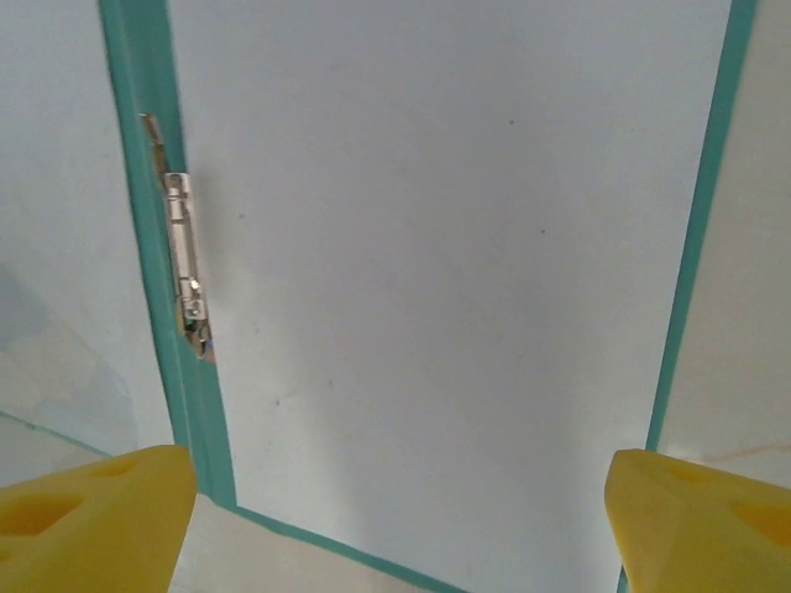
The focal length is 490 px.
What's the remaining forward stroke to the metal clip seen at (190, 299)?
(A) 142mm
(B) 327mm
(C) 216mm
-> A
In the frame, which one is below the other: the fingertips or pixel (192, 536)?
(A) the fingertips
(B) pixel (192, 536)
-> B
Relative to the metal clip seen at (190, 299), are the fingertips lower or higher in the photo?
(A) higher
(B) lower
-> B
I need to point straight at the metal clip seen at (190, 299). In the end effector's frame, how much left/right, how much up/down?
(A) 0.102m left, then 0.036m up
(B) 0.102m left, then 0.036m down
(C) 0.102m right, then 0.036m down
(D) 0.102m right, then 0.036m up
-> B
